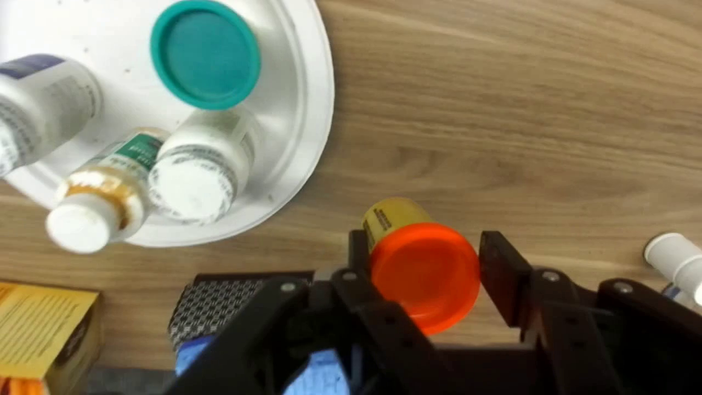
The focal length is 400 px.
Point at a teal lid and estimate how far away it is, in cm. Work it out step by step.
Pixel: (205, 55)
Opposite edges: (151, 54), (259, 54)
Span in pixels = 259 - 151 = 108 px
Actual span ≈ 5.1 cm
Depth = focal length * actual span / span in pixels = 400 * 5.1 / 108 = 18.9 cm
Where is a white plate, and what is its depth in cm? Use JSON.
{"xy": [91, 30], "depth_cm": 23.1}
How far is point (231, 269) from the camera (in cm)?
32.3
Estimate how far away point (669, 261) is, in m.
0.319
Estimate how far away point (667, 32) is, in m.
0.255
